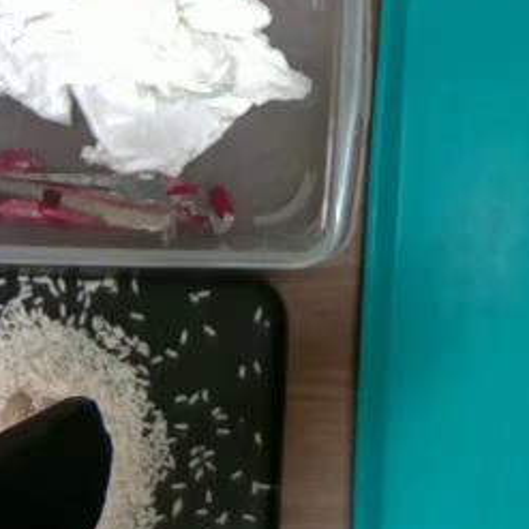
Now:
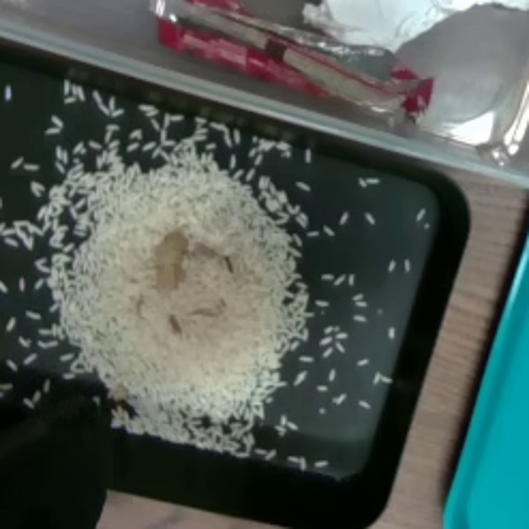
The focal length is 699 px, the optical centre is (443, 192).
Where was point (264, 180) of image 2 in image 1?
[97, 320]
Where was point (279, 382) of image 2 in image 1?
[156, 516]
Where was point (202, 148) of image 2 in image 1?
[30, 305]
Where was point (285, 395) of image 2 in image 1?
[166, 528]
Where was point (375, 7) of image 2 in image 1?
[153, 133]
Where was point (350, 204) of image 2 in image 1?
[186, 321]
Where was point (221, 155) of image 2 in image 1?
[50, 306]
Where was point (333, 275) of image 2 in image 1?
[185, 395]
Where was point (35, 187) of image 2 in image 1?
out of view
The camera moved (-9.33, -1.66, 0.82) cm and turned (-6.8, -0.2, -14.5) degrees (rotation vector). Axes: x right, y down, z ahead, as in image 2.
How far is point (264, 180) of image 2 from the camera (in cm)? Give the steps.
In image 1: (97, 320)
Lens distortion: small
Without the rotation = (97, 320) rotated by (6.8, 0.2, 14.5) degrees = (92, 147)
Shift in x = 92 - 264 = -172 px
Pixels from centre = 92 - 443 = -351 px
Depth = (focal length × move right - pixels from centre × move ahead) / shift = (699 × (-9.33) - (-351) × 0.82) / (-172) = (-6521.67 - (-287.82)) / (-172) = -6233.85 / (-172) = 36.2 cm
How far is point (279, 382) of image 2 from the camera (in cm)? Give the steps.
In image 1: (156, 516)
Lens distortion: small
Without the rotation = (156, 516) rotated by (6.8, 0.2, 14.5) degrees = (111, 344)
Shift in x = 111 - 279 = -168 px
Pixels from centre = 111 - 443 = -332 px
Depth = (focal length × move right - pixels from centre × move ahead) / shift = (699 × (-9.33) - (-332) × 0.82) / (-168) = (-6521.67 - (-272.24)) / (-168) = -6249.43 / (-168) = 37.2 cm
